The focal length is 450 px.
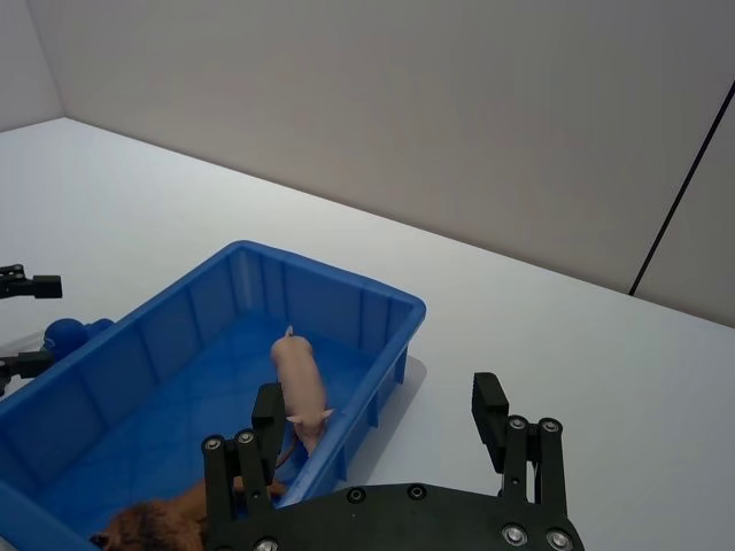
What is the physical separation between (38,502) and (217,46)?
1.759 feet

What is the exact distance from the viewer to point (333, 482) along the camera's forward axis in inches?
11.17

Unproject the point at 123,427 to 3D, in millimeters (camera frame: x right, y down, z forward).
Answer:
(-168, 106, 313)

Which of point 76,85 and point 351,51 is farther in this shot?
point 76,85

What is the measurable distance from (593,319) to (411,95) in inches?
11.60

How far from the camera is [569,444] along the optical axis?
321 millimetres

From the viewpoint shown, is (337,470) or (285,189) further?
(285,189)

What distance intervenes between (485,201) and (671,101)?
0.19 metres

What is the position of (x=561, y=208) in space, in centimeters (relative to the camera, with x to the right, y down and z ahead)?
(20.1, -7.0, 46.3)

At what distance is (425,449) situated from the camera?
0.32m

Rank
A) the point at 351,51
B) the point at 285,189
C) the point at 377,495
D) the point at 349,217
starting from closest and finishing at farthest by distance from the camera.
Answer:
the point at 377,495 < the point at 351,51 < the point at 349,217 < the point at 285,189

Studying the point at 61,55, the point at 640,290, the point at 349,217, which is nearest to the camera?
the point at 640,290

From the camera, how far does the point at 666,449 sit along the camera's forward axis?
31.9 centimetres

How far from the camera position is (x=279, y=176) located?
63.8cm

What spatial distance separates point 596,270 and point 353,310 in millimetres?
281

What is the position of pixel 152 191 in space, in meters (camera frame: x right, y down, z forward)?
(-0.286, -0.114, 0.604)

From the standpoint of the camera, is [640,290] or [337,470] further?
[640,290]

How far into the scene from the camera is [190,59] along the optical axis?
2.022 ft

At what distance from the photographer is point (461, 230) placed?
1.758ft

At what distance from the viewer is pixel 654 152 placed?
0.40 meters

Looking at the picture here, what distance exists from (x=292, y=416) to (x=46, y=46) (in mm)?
836

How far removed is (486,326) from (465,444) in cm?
13.0

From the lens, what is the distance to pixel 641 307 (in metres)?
0.45
